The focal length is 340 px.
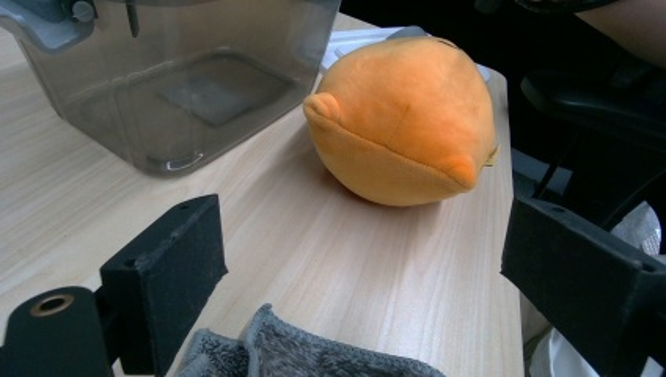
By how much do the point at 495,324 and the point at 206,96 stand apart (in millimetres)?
227

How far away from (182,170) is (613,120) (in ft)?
1.425

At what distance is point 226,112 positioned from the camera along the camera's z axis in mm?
236

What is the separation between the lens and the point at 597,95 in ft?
1.243

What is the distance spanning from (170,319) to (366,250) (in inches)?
6.62

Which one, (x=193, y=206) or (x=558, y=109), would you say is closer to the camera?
(x=193, y=206)

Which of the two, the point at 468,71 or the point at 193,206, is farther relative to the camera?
the point at 468,71

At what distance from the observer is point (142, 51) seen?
0.167 m

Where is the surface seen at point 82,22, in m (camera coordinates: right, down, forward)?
(-0.111, -0.074, 0.150)

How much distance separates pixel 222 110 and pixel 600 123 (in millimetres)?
395

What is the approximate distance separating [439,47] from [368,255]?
0.141 metres

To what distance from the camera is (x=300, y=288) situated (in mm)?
198

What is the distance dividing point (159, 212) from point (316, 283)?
0.353 feet

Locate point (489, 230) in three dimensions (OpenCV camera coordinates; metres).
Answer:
(0.123, 0.033, 0.268)

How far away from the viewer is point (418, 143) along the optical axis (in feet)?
0.638

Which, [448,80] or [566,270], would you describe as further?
[448,80]

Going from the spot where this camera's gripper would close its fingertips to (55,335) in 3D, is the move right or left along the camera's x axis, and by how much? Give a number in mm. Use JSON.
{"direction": "left", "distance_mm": 52}

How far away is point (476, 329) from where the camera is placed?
0.669ft

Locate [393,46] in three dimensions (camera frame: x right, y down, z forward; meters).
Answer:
(0.038, -0.090, 0.216)

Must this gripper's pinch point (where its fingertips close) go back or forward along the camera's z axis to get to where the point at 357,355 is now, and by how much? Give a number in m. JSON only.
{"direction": "forward", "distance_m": 0.053}

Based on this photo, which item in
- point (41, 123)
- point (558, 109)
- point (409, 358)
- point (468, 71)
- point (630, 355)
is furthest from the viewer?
point (558, 109)

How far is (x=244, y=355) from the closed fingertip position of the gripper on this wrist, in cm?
9.6

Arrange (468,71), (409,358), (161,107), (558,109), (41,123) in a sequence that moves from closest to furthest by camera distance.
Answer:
1. (409,358)
2. (161,107)
3. (468,71)
4. (41,123)
5. (558,109)

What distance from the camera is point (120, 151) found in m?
0.230

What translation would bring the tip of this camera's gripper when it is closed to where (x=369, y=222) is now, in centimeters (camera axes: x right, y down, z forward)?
(1.7, 1.7, 13.3)

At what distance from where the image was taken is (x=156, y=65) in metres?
0.173

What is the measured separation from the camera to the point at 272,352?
15.4 cm
